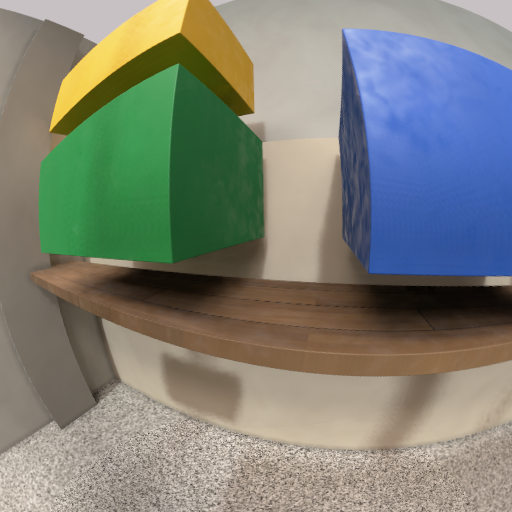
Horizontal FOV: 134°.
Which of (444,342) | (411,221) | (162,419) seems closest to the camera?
(411,221)

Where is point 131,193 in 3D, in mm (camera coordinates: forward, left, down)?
(277, 183, -92)

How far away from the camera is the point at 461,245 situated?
156mm

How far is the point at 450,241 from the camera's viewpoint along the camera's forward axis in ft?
0.525

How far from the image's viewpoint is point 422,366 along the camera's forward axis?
21.9cm

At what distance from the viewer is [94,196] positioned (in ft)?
1.022

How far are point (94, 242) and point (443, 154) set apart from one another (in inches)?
20.72

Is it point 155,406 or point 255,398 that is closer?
point 255,398

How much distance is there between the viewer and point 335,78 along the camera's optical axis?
26.09 inches

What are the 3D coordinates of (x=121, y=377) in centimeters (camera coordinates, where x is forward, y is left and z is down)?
(124.3, 100.4, 90.7)

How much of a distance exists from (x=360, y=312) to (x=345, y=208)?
0.236 m

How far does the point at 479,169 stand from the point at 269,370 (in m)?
0.893

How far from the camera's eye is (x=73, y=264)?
89.8cm

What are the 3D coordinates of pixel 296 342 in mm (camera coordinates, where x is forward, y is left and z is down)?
(295, -58, 124)

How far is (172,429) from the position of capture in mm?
924

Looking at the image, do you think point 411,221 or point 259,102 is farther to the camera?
point 259,102

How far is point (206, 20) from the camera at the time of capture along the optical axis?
0.890 ft

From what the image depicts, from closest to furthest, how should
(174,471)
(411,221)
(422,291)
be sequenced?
(411,221) → (422,291) → (174,471)

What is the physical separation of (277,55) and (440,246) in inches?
42.22

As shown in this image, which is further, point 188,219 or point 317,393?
point 317,393

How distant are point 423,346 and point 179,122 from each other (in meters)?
0.471

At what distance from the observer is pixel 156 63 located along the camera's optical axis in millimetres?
294

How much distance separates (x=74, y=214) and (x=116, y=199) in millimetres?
173
